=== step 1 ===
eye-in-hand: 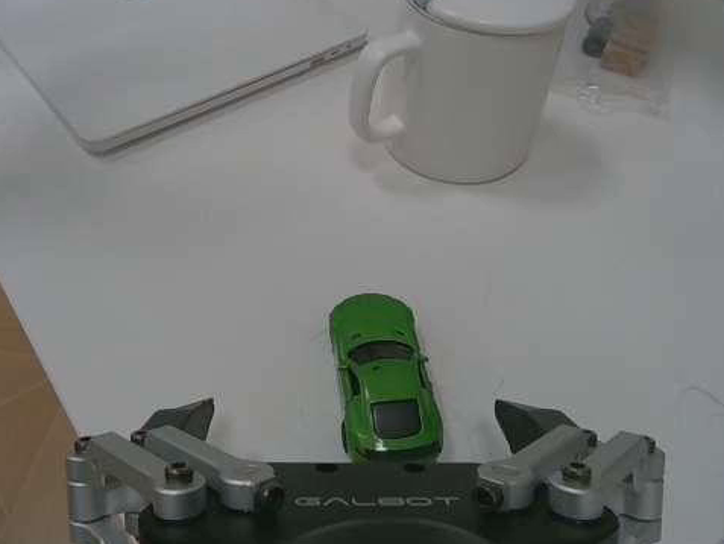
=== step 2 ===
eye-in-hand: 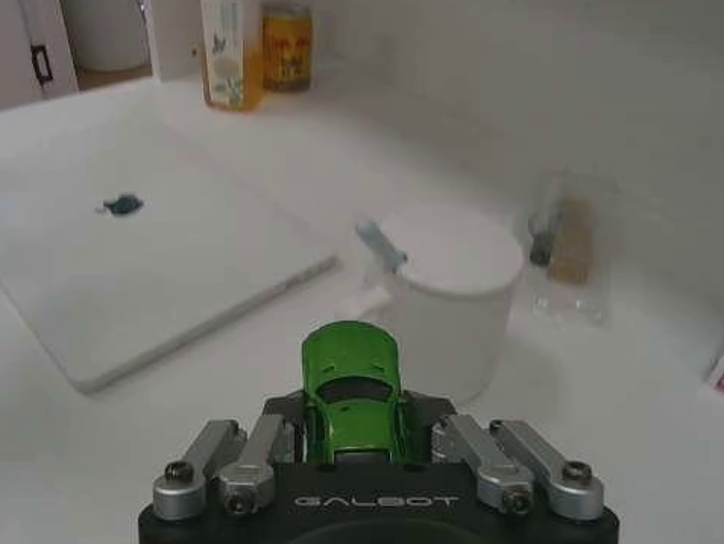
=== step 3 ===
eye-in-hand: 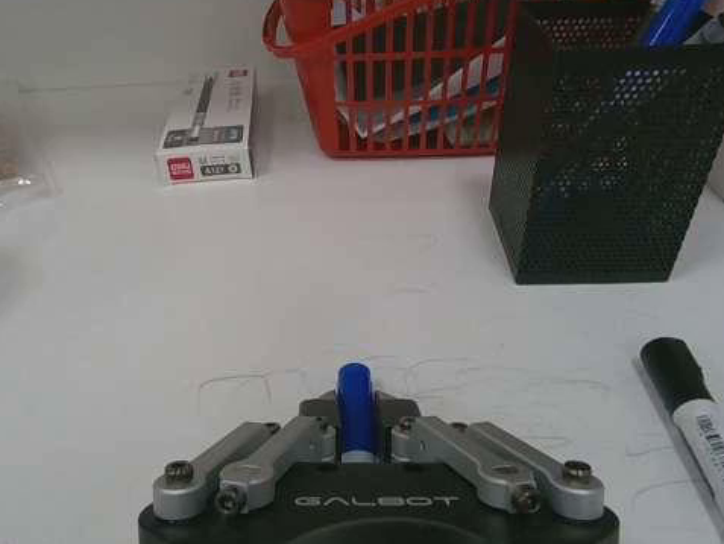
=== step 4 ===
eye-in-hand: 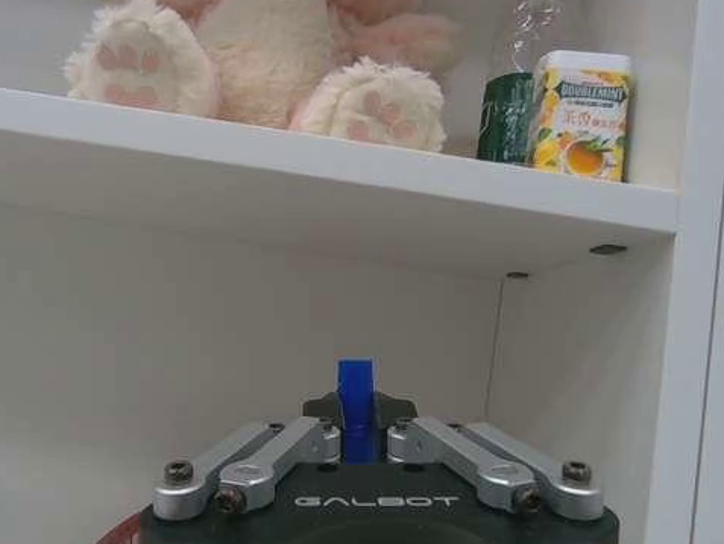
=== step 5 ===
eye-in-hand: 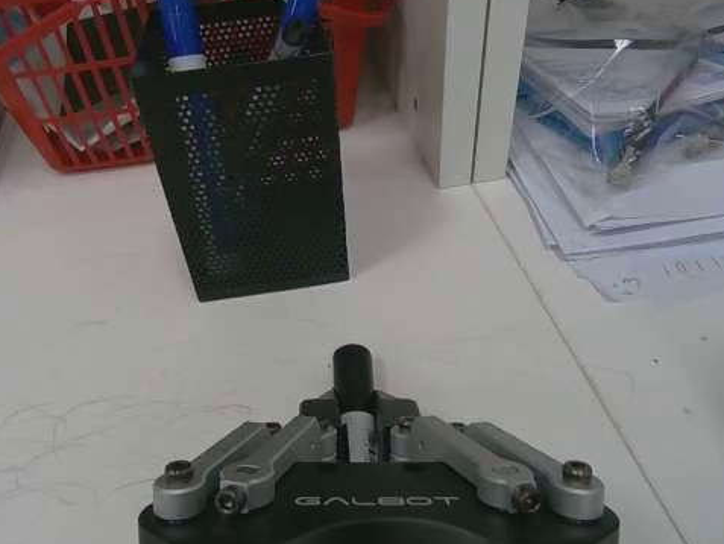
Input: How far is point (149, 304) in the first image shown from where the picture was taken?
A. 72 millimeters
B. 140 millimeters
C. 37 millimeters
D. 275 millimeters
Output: D
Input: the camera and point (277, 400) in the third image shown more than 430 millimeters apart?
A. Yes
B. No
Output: B
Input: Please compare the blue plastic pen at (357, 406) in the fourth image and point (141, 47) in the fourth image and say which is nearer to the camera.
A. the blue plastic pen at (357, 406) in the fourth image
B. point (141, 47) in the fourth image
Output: A
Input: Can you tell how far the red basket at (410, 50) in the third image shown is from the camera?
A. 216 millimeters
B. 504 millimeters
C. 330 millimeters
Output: C
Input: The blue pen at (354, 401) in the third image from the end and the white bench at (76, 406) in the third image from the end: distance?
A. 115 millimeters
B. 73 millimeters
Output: A
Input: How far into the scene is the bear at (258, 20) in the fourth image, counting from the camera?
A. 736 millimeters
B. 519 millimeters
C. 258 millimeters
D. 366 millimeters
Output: D
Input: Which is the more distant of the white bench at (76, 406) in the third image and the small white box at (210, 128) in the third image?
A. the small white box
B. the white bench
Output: A
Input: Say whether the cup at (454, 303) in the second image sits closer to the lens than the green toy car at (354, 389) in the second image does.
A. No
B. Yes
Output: A
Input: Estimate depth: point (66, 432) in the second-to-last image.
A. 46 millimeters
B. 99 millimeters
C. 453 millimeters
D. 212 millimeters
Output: C
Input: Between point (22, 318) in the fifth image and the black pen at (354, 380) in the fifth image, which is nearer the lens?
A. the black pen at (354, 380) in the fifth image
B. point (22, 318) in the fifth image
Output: A
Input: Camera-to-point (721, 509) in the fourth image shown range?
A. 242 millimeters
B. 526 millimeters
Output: A
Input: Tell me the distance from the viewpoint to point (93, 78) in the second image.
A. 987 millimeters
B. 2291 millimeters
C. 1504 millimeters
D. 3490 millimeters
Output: B
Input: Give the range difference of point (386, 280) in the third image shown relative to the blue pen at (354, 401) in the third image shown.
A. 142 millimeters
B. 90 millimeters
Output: B
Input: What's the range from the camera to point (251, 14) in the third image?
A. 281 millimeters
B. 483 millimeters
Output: B
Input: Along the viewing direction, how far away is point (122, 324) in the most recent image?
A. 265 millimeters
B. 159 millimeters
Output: A
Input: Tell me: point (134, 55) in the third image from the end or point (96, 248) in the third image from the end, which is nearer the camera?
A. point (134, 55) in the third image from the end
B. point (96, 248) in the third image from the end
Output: B
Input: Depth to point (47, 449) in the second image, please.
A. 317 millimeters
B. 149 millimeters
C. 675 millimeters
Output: A
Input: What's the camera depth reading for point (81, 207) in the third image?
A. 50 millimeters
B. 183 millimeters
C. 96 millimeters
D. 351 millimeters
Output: D
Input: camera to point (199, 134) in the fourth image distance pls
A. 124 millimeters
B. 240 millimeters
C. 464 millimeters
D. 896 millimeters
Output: B
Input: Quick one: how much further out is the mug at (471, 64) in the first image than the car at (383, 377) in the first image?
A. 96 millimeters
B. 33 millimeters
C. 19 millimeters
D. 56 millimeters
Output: D
